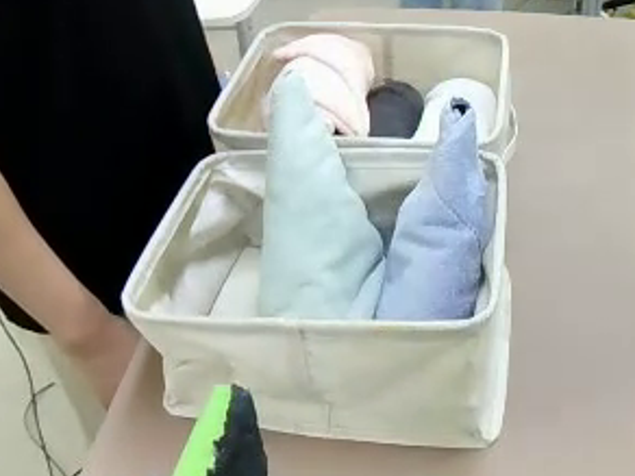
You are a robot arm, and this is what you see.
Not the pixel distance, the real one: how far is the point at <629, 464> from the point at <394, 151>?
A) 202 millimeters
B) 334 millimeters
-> B) 334 millimeters
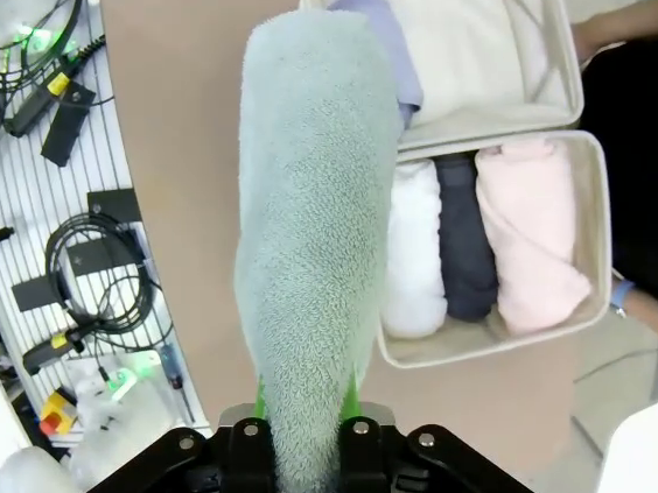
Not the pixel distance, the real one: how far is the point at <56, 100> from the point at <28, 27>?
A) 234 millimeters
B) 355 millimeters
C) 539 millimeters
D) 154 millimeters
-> D) 154 millimeters
